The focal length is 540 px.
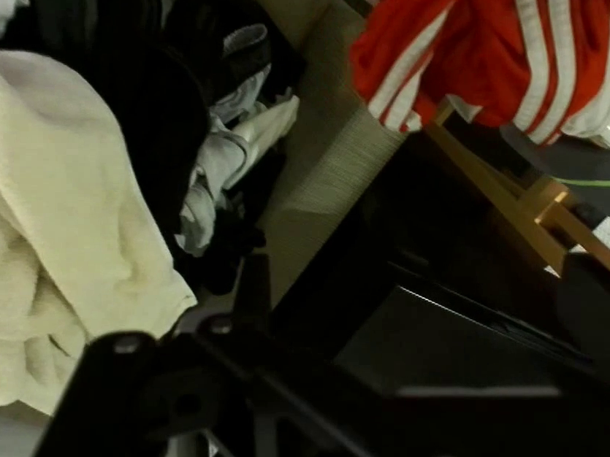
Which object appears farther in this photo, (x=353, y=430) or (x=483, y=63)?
(x=483, y=63)

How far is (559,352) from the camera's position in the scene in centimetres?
85.8

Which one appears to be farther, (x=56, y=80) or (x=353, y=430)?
(x=56, y=80)

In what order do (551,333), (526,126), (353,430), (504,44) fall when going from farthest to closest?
(551,333)
(526,126)
(504,44)
(353,430)

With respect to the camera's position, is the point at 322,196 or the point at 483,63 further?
the point at 322,196

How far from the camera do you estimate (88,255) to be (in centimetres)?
53.5

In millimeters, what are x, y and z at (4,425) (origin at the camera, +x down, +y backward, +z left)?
(288, -798, 440)

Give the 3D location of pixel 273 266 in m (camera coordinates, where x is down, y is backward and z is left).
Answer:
(0.061, -0.855, 0.050)

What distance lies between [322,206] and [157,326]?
295 millimetres

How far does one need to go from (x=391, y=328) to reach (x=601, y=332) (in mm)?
617

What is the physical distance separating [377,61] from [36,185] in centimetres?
32.8

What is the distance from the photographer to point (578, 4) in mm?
290

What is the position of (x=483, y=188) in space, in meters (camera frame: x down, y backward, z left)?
(-0.082, -1.089, -0.365)

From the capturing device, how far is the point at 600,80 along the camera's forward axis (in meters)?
0.329

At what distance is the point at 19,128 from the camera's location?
0.437 m

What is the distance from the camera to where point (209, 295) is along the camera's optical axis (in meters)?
0.867

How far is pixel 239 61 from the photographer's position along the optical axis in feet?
2.467

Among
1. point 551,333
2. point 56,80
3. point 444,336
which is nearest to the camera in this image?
point 56,80

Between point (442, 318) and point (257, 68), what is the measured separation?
17.50 inches

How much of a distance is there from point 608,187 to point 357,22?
516mm

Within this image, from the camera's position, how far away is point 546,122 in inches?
13.44

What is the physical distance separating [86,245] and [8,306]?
0.281 ft

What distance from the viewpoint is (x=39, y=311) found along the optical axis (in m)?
0.520
